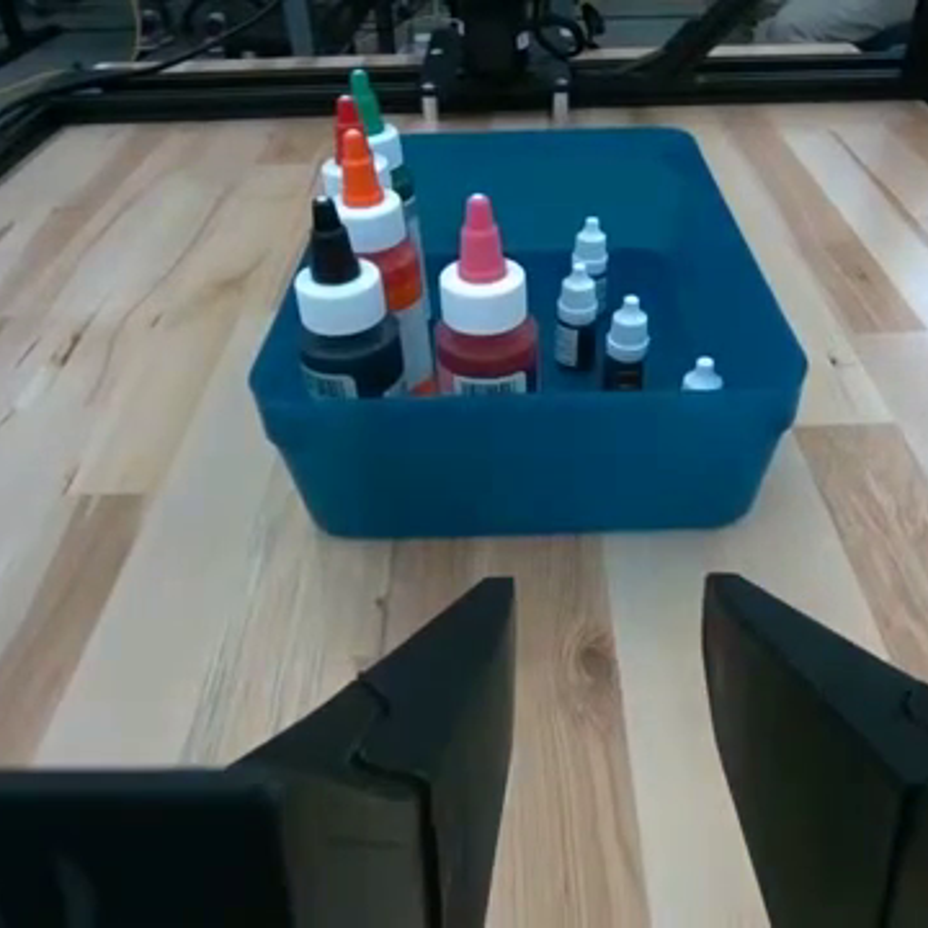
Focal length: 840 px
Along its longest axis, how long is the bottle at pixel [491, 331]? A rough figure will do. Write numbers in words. six centimetres
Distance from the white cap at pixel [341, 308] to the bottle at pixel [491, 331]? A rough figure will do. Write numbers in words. five centimetres
